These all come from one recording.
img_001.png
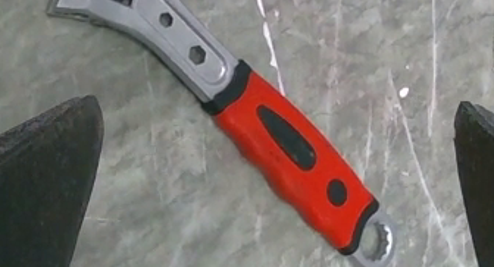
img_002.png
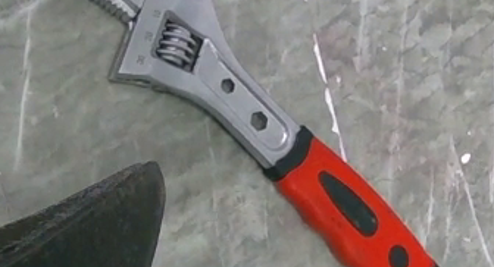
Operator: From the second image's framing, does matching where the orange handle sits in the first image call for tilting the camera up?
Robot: no
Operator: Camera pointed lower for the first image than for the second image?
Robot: yes
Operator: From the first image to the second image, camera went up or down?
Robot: up
